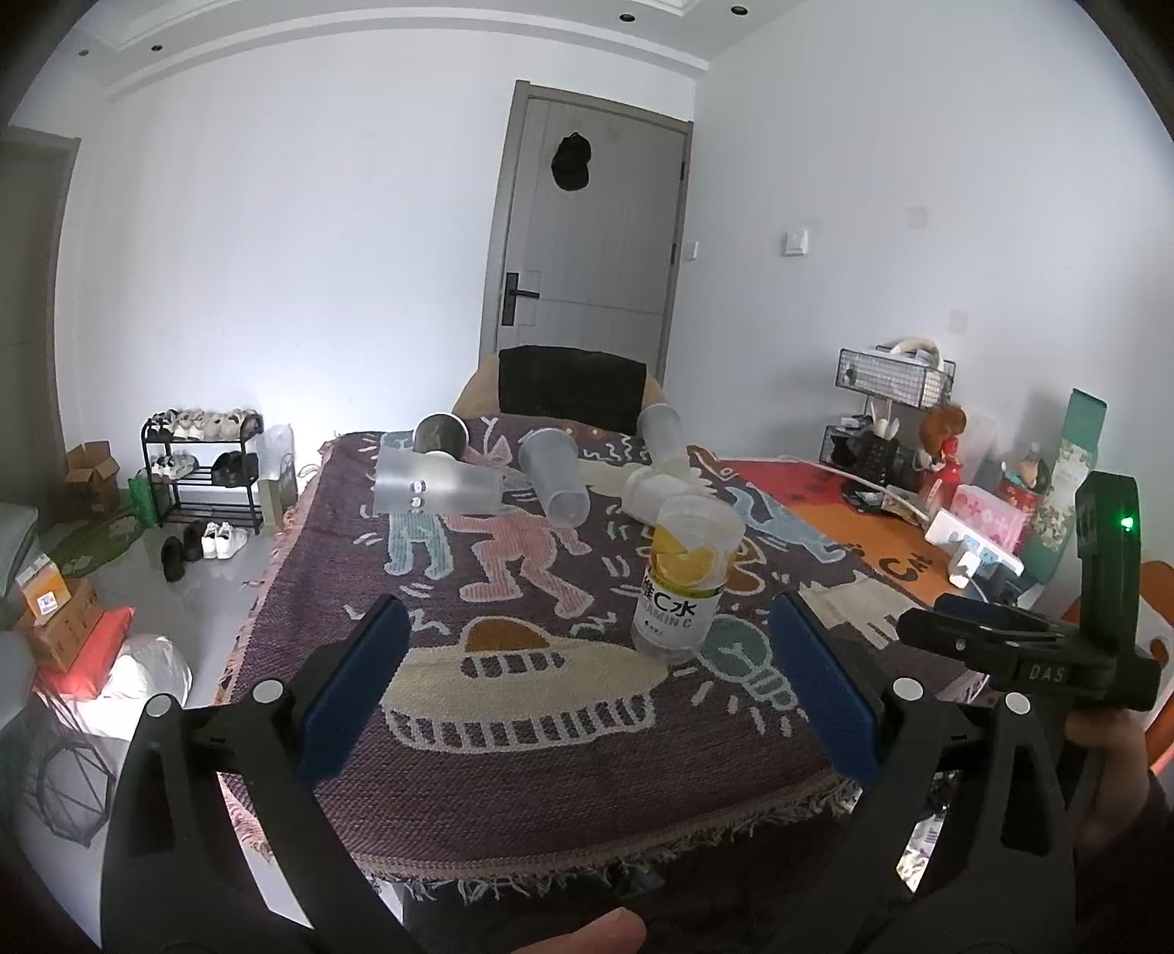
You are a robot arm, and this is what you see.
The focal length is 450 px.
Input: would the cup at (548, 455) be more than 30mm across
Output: Yes
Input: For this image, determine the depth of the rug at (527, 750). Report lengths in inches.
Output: Approx. 9.7in
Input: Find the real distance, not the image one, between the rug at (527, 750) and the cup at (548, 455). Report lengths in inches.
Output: Approx. 16.0in
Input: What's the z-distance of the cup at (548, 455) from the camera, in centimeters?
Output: Approx. 60.1cm
